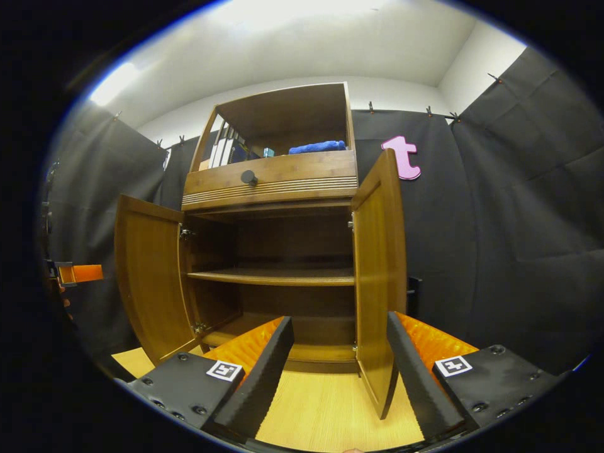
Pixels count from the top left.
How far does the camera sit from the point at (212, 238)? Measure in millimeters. The depth is 769 millimetres.
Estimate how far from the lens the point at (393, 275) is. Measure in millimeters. Estimated at 207 millimetres.
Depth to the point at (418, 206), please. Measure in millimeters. 892 millimetres.
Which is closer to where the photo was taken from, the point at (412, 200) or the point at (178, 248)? Looks like the point at (178, 248).
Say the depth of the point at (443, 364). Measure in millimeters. Its depth is about 51 millimetres.
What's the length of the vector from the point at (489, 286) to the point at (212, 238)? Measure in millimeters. Roughly 1301 millimetres.
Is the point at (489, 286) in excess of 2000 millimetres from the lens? No
